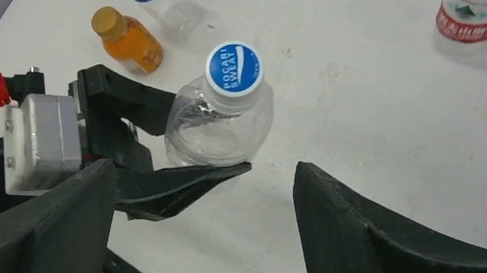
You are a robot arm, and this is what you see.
Q: If the blue-and-white cap at pixel <233, 62> rested centered on top of the orange bottle at pixel <133, 46>, would it hide the orange bottle at pixel <133, 46> from a camera looking straight down?
A: no
Q: Suppose this picture is shown in a mirrored, selfie-style preview. Does the orange-gold cap at pixel <109, 25> appear on the left or right side of the blue-and-white cap at pixel <233, 62>?
A: right
Q: If a fog effect that thickens with distance were added to this image, which of the orange-gold cap at pixel <109, 25> or the blue-and-white cap at pixel <233, 62> would stay more clearly visible?
A: the blue-and-white cap
Q: If you average the pixel positions of the orange-gold cap at pixel <109, 25> and the blue-and-white cap at pixel <233, 62>, is the result to the right or left of the orange-gold cap at pixel <109, 25>?
A: right
Q: Dragging both straight at the camera, does the orange-gold cap at pixel <109, 25> reach it before the blue-and-white cap at pixel <233, 62>?
A: no
Q: Which vertical rule-of-thirds line is the orange bottle at pixel <133, 46> nearer to: left or right?
A: left
